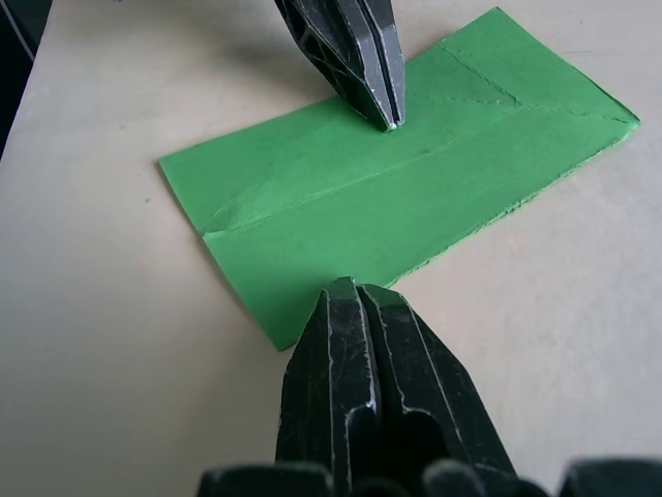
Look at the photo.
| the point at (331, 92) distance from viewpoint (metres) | 0.143 |
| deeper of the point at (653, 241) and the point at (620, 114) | point at (620, 114) |
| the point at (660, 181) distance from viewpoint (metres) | 0.125 |
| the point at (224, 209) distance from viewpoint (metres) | 0.119 |
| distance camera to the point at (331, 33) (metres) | 0.120 |
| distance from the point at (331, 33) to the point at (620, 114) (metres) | 0.102 |
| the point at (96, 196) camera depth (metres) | 0.121 |
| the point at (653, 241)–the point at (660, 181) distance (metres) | 0.023 |
